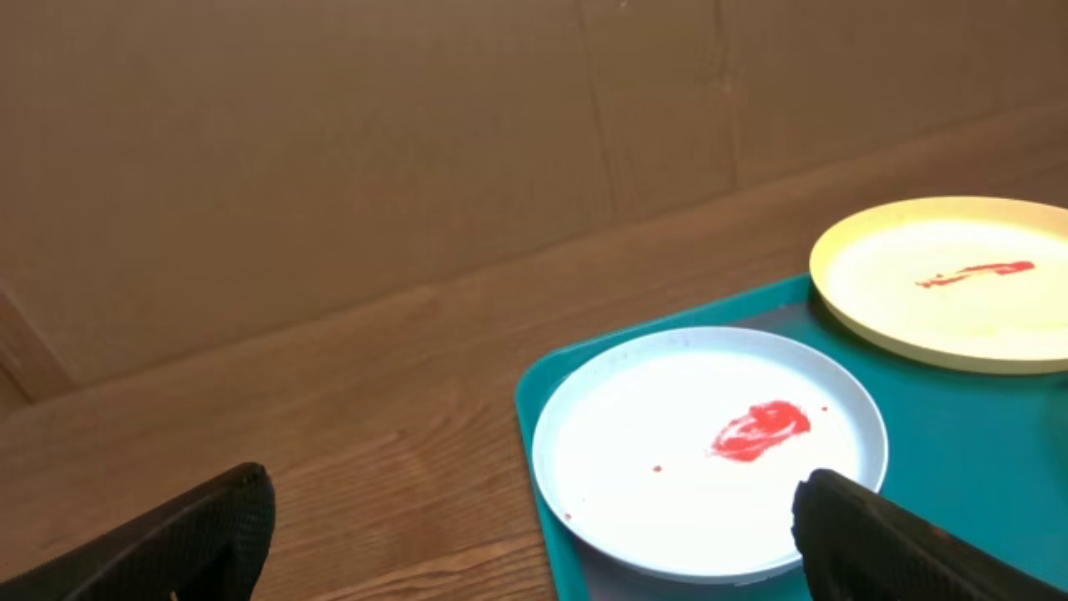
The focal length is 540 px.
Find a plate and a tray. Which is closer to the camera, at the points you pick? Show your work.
Plate: at (698, 418), depth ≈ 32.7 cm
Tray: at (977, 426), depth ≈ 27.9 cm
Compare the depths: 27.9 < 32.7
Answer: tray
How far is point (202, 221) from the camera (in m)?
0.555
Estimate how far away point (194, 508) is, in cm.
7.5
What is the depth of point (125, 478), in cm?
43.5
